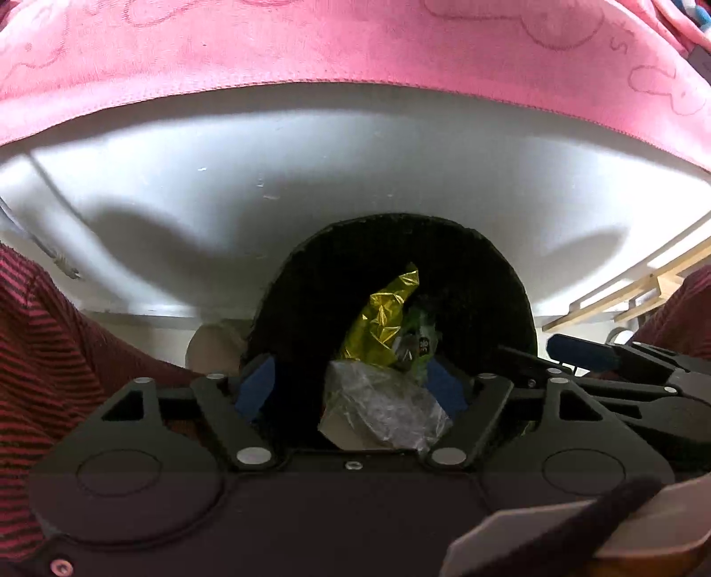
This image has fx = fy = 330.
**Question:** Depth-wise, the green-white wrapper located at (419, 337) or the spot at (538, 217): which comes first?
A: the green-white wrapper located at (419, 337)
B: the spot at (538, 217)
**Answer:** B

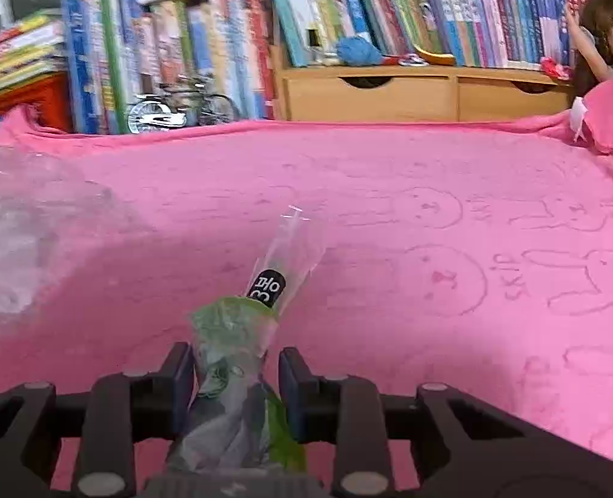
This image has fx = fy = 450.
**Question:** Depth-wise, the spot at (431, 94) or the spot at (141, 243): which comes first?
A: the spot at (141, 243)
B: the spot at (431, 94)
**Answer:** A

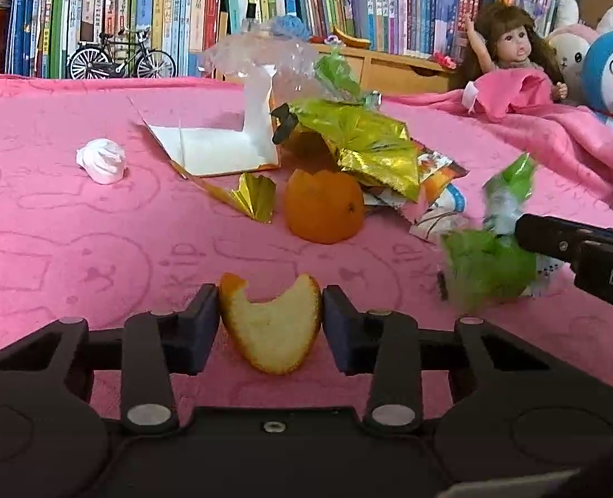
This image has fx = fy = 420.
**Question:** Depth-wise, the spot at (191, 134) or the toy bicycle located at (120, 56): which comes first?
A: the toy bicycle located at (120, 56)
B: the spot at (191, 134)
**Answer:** B

